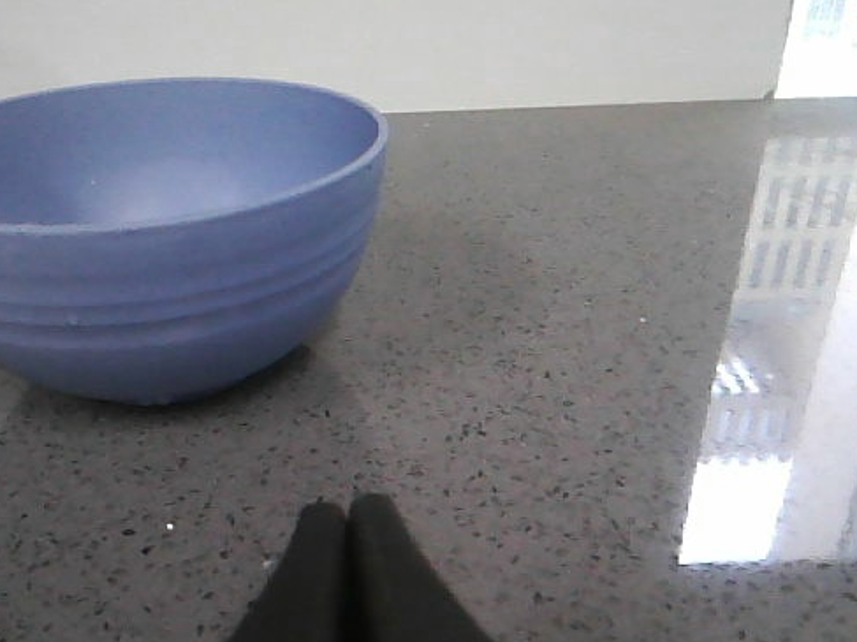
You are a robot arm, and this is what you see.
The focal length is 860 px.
fingertips to the bowl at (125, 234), full move in tool frame pls
Answer: Left by 5.0 cm, up by 2.3 cm, forward by 9.0 cm.
